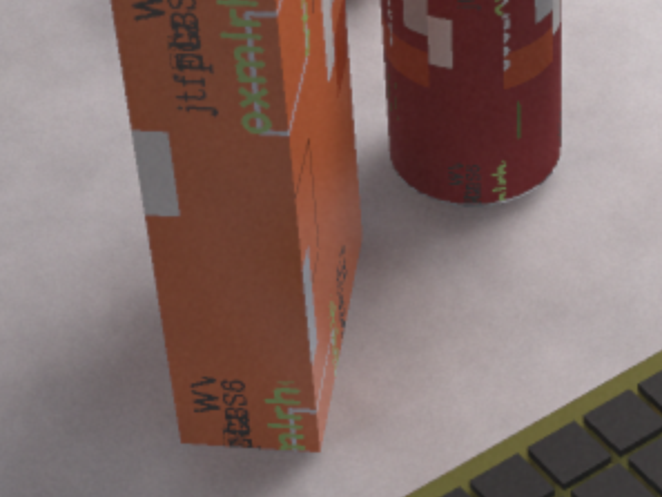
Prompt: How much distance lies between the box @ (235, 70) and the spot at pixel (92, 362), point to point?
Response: Roughly 15 cm

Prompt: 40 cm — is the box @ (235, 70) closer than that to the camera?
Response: No

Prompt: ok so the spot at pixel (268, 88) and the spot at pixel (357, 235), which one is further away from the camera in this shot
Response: The spot at pixel (357, 235)

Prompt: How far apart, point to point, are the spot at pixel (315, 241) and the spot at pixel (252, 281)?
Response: Roughly 2 cm

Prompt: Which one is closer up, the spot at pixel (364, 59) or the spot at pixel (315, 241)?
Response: The spot at pixel (315, 241)

